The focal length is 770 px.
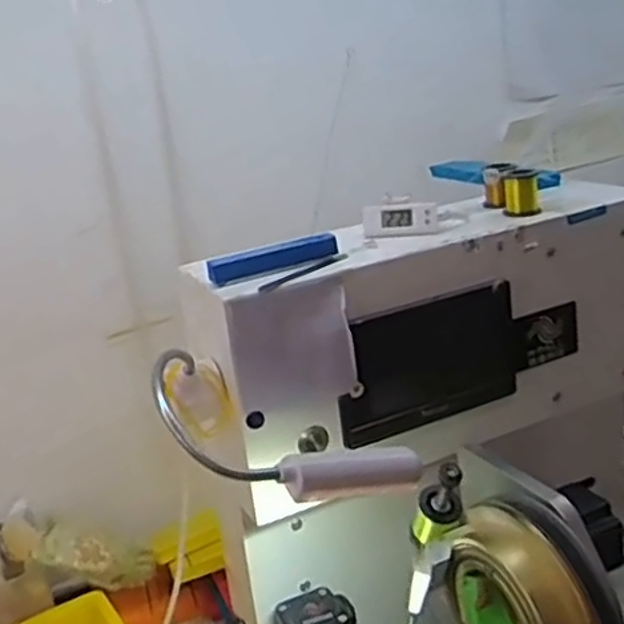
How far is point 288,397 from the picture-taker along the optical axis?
490mm

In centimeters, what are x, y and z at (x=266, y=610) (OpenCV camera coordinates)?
(-3.2, 20.7, 55.6)

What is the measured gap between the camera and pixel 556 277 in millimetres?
560

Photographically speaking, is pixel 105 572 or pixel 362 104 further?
pixel 362 104

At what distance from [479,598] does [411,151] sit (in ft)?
1.67

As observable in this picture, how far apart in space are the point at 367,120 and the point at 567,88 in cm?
22.9

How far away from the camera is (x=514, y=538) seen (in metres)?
0.45

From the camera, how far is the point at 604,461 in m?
0.67

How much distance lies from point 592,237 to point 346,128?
1.141 ft

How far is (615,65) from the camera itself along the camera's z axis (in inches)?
35.34

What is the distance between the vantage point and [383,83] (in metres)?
0.83

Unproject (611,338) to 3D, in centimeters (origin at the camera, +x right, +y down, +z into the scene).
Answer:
(22.3, 1.9, 59.4)

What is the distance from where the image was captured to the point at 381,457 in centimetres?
40.7

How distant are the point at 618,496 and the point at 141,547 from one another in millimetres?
422

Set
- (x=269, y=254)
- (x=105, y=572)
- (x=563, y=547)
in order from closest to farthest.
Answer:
(x=563, y=547)
(x=269, y=254)
(x=105, y=572)

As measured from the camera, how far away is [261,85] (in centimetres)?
80.8

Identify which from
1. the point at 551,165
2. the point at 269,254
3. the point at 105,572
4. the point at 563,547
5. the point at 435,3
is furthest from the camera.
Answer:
the point at 551,165

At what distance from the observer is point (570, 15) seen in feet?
2.83

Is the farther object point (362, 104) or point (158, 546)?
point (362, 104)

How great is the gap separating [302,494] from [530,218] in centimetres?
27.2

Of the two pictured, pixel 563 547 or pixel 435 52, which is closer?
pixel 563 547

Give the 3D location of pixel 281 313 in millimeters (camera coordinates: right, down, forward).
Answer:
(-19, 0, 469)

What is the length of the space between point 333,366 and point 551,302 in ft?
0.58
